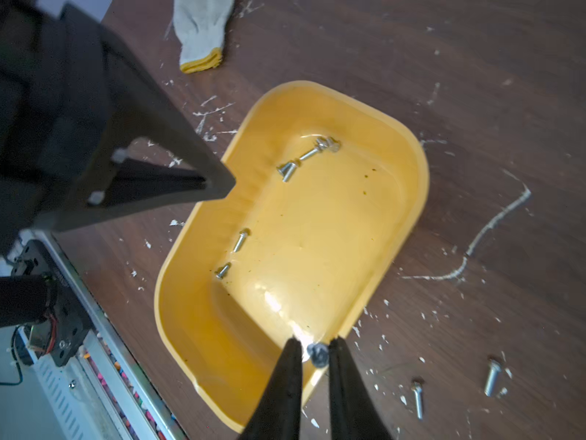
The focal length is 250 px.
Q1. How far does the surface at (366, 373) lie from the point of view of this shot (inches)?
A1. 8.5 inches.

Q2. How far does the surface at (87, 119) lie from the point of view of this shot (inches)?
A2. 2.9 inches.

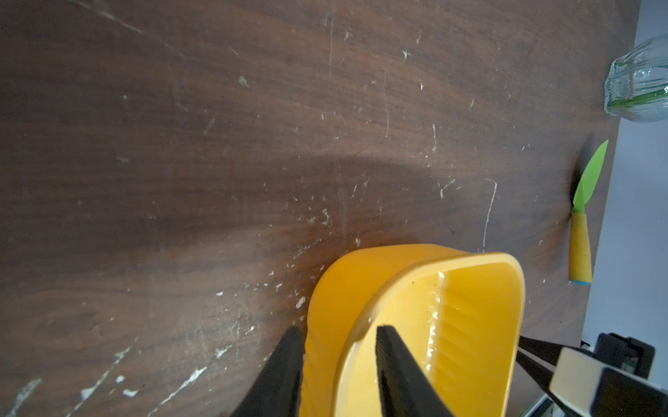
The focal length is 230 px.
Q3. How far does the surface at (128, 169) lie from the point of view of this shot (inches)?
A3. 4.1 inches.

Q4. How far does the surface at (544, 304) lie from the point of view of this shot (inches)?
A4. 14.8 inches.

